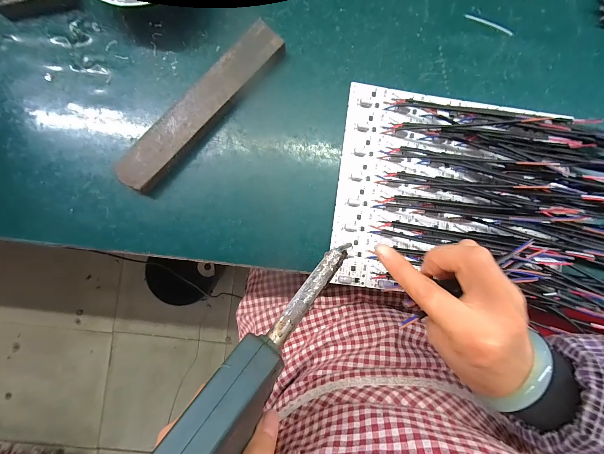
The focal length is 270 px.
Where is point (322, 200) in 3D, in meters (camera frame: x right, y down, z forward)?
(0.020, -0.027, 0.266)

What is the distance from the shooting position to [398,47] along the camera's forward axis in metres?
0.280

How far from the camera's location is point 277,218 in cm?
26.7

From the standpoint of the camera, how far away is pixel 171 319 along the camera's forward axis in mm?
1054

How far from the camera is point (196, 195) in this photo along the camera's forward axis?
0.858 feet

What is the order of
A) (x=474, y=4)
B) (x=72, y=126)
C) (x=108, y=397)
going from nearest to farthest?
(x=72, y=126)
(x=474, y=4)
(x=108, y=397)

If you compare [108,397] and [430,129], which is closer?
[430,129]

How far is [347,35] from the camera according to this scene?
0.277 metres

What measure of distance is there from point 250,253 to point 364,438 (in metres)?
0.177

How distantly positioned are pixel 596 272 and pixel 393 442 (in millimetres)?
275

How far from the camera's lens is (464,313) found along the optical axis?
173 mm

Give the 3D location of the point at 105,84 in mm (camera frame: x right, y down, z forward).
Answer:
(-195, -141, 263)

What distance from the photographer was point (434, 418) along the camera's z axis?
0.208 m

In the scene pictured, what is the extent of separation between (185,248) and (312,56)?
0.764 feet

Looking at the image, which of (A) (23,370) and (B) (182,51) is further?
(A) (23,370)

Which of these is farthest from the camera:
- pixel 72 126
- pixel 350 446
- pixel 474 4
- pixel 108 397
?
pixel 108 397

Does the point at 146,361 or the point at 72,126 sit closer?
the point at 72,126

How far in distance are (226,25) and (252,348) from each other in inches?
11.99

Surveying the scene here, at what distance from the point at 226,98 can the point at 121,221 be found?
0.155 m

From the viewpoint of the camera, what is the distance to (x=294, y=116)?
0.270 meters

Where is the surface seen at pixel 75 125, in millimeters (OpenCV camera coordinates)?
(-220, -98, 258)

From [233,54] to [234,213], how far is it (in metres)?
0.153

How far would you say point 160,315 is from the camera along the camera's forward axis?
1.032 metres
